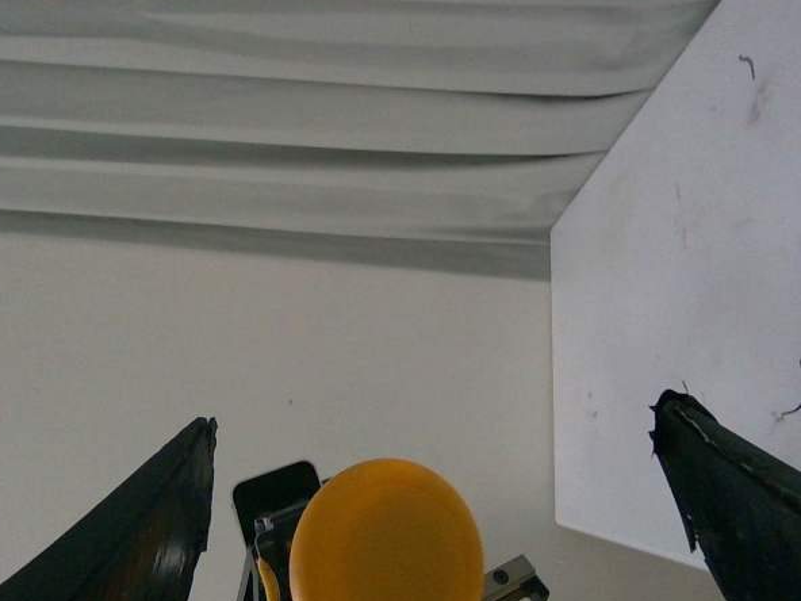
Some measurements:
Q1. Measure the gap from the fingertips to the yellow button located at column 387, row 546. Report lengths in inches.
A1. about 0.9in

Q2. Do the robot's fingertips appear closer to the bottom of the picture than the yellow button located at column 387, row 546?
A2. no

